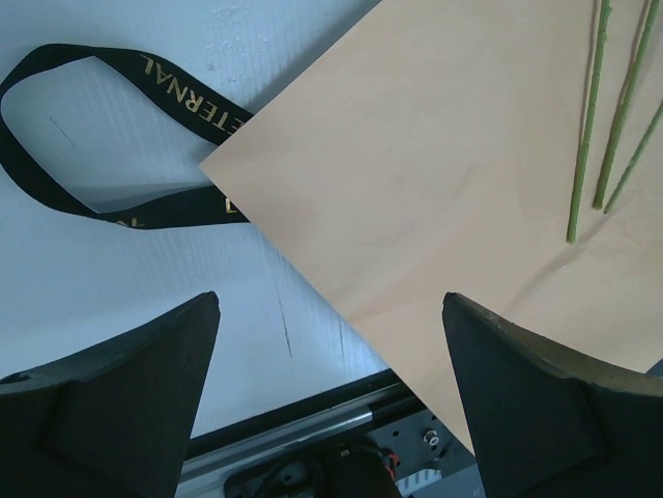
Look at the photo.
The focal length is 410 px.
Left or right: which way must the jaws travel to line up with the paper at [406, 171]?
right
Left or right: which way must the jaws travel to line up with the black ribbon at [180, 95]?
left
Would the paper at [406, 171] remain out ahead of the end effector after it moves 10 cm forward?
yes
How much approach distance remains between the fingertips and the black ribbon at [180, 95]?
approximately 113 mm
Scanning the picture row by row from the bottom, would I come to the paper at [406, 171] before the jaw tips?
no
